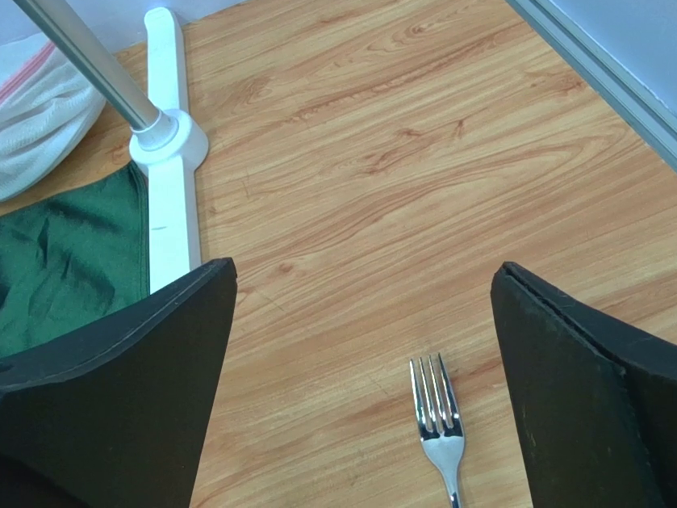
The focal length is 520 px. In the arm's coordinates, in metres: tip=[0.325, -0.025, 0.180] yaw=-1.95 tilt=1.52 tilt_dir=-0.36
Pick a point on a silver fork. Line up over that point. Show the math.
Silver fork: at (439, 421)
Going straight down, the gripper lands at: (426, 425)
Offset right in the picture ≈ 0.007 m
Offset up in the picture ≈ 0.002 m
Picture right, in the arm's axes = (cos(yaw), sin(yaw)) = (cos(-1.95), sin(-1.95)) = (-0.370, -0.929)
Picture up, in the arm's axes = (-sin(yaw), cos(yaw)) = (0.929, -0.370)
Move = offset right · picture right + offset up · picture up = 0.007 · (-0.370, -0.929) + 0.002 · (0.929, -0.370) = (-0.001, -0.007) m
New position = tip + move = (0.325, -0.025) + (-0.001, -0.007) = (0.324, -0.032) m
Length of the move = √((-0.001)² + (-0.007)²) = 0.007 m
Lined up already (within 0.02 m)? 0.007 < 0.02, so yes
